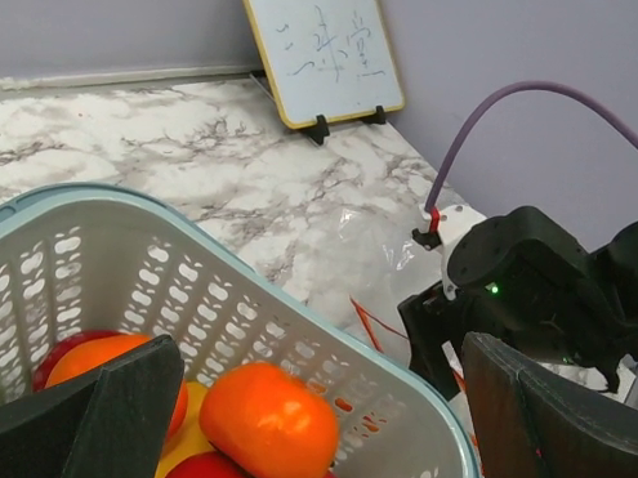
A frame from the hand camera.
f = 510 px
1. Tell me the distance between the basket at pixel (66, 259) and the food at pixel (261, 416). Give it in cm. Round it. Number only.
15
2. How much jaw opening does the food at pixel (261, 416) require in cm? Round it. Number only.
6
